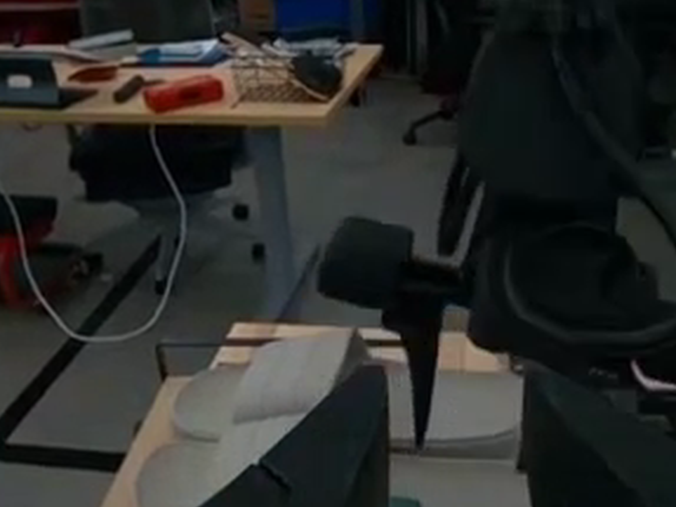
lens-to-pixel (361, 24) distance: 15.0 feet
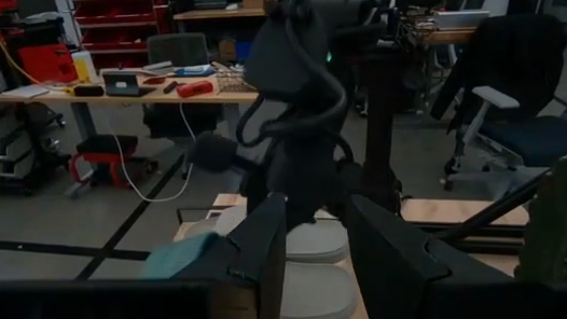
lens-to-pixel (496, 171) distance: 7.3 feet
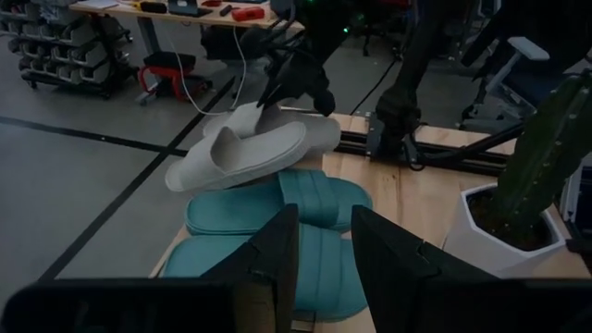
lens-to-pixel (22, 115) distance: 8.1 feet
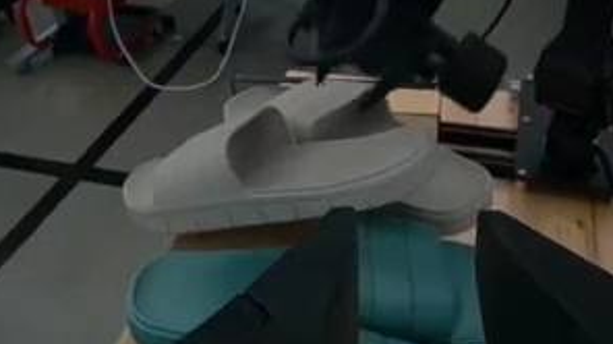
lens-to-pixel (458, 9) distance: 9.6 feet
